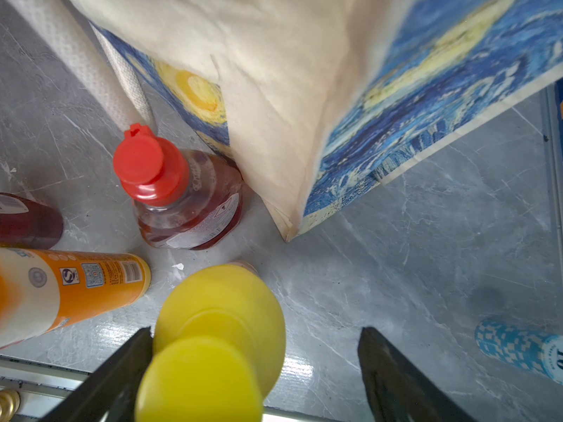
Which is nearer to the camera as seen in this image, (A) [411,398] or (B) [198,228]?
(A) [411,398]

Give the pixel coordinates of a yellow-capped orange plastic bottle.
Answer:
[218,311]

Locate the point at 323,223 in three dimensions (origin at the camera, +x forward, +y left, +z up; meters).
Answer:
(0.310, -0.052, -0.014)

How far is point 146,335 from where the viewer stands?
0.087 m

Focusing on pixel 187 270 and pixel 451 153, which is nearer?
pixel 187 270

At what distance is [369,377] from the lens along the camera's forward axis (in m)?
0.093

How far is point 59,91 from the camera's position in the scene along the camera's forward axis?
11.75 inches

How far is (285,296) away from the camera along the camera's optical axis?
0.953 feet

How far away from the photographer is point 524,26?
0.096m

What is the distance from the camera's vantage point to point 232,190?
0.609 feet

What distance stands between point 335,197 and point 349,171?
0.172 ft

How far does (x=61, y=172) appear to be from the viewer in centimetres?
28.1

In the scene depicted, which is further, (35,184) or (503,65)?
(35,184)

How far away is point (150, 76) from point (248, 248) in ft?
0.660

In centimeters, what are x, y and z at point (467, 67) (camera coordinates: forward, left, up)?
(10.5, -7.6, 5.5)

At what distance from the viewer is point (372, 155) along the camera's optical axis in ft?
0.478

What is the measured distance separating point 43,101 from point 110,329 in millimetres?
303

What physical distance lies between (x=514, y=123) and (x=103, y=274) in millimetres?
538
